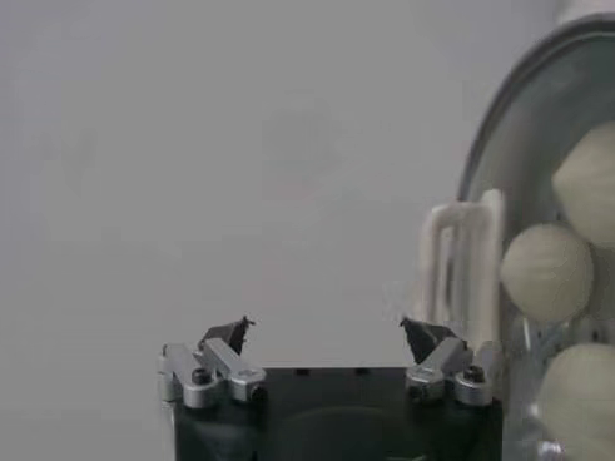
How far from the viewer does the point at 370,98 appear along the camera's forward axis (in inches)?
24.24

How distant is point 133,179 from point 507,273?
498mm

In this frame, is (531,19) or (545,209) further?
(531,19)

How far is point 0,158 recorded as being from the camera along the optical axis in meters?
0.567

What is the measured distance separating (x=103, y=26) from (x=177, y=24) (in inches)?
4.16

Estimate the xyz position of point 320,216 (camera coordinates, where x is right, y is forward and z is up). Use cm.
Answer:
(1.8, 60.4, 2.1)

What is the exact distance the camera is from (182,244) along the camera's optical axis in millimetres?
585

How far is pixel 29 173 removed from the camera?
572mm

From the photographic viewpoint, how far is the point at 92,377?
0.560 meters

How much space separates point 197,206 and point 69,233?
18.3 centimetres

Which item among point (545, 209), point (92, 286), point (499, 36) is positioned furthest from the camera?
point (499, 36)

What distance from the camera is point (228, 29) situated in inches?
24.07

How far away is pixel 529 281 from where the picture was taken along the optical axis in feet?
1.009

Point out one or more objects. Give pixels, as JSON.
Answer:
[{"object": "steamer", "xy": [502, 139]}]

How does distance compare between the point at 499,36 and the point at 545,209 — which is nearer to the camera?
the point at 545,209

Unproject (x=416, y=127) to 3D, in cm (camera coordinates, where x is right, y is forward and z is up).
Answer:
(16.3, 61.8, 15.4)

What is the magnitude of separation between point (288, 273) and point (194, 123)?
257 mm

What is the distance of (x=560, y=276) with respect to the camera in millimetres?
294
